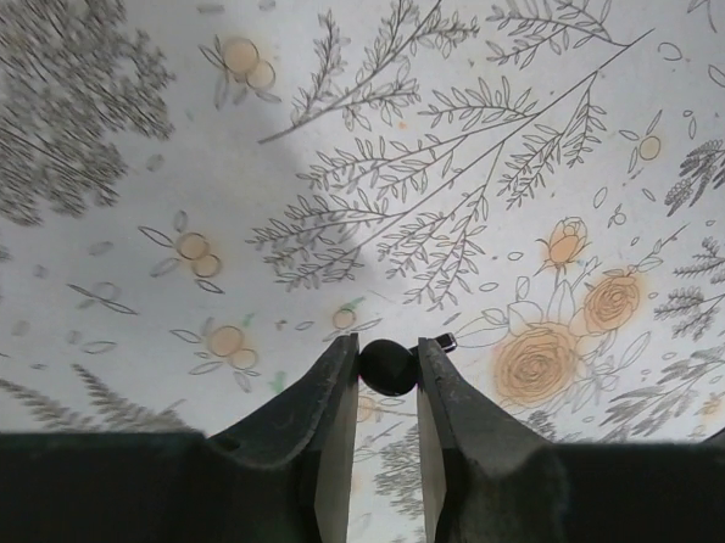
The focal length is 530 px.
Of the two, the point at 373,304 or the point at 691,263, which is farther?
the point at 691,263

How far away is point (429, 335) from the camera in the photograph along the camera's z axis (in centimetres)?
20.5

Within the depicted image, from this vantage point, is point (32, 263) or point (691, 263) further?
point (691, 263)

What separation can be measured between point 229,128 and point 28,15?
5.7 centimetres

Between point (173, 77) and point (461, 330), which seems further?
point (461, 330)

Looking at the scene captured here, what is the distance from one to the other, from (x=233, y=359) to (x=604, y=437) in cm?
18.1

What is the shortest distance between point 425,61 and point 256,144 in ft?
0.196

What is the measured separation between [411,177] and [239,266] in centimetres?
6.6

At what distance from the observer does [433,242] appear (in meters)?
0.191

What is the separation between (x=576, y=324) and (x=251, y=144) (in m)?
0.149

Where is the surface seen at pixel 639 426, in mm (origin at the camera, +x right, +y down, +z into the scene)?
(137, 77, 248)

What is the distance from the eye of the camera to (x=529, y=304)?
0.209 metres

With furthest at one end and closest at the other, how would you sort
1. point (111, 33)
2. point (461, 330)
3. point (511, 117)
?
point (461, 330), point (511, 117), point (111, 33)

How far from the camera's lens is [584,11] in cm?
17.0

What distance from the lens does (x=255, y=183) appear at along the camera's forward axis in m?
0.171

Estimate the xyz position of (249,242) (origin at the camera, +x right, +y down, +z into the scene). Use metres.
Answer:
(-0.038, -0.009, 0.178)

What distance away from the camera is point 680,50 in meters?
0.181

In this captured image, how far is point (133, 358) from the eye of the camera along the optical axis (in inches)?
7.32

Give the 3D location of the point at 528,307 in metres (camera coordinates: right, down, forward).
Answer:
(0.067, 0.015, 0.209)

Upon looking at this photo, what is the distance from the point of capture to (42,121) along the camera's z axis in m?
0.154

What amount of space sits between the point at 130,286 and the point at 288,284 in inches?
2.01

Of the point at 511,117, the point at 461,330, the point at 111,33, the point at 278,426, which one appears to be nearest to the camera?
the point at 278,426

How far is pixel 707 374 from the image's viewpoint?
0.244 metres
